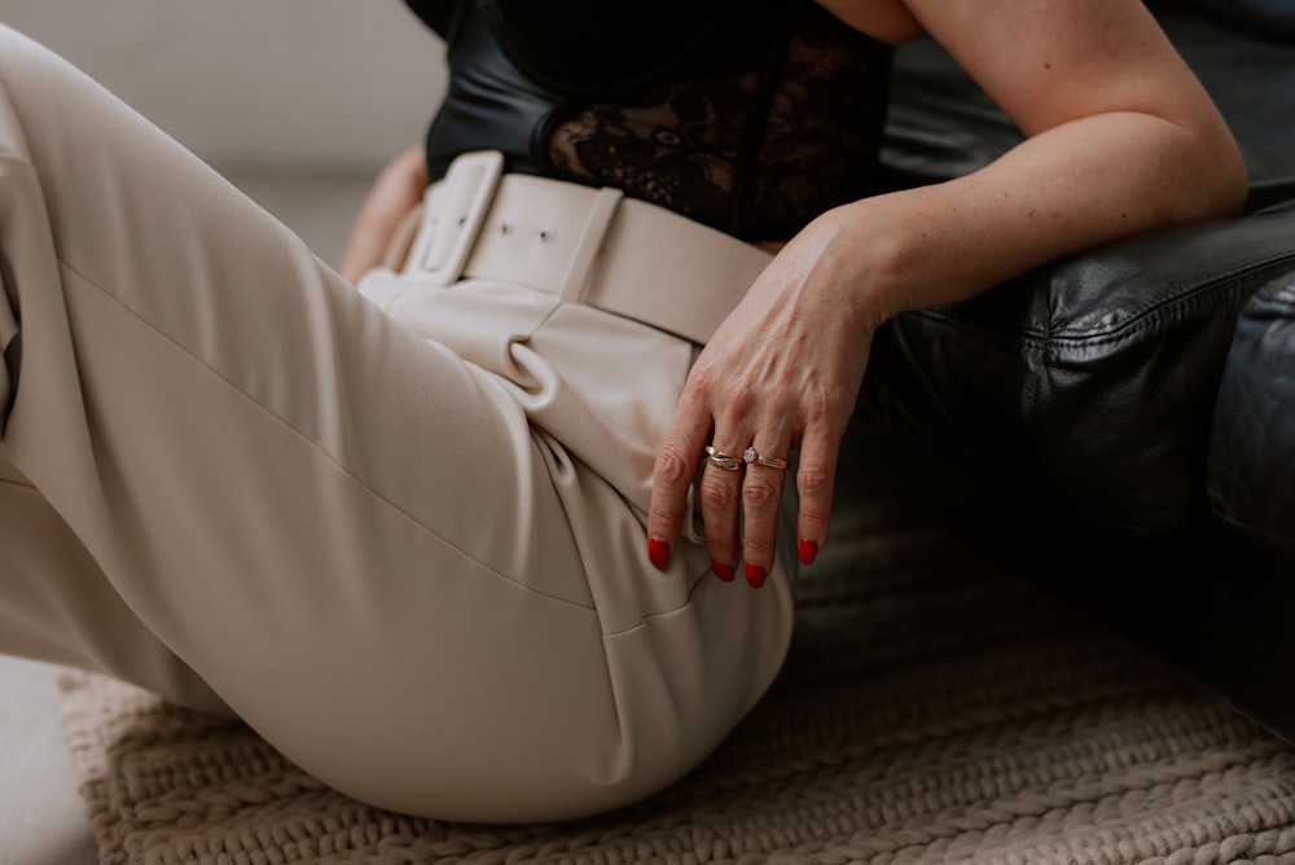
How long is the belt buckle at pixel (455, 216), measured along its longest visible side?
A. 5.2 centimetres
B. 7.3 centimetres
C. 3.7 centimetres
B

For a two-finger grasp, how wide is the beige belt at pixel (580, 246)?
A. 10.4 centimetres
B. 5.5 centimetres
B

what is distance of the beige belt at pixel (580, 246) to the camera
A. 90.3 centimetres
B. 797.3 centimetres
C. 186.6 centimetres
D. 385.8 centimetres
A

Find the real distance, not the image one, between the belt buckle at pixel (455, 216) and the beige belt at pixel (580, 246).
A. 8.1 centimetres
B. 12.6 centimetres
A

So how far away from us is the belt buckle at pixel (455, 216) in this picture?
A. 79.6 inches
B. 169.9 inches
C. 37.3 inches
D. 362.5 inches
C

